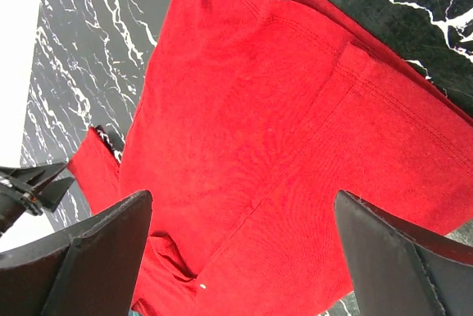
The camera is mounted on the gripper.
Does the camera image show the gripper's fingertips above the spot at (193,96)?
No.
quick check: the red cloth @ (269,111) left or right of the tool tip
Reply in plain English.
The red cloth @ (269,111) lies to the gripper's right.
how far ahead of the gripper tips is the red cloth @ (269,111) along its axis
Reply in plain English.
Only counting the approach direction, the red cloth @ (269,111) is forward of the fingertip plane by 0.150m.
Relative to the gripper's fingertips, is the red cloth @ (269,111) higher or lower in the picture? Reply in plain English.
In the picture, the red cloth @ (269,111) appears higher than the gripper's fingertips.
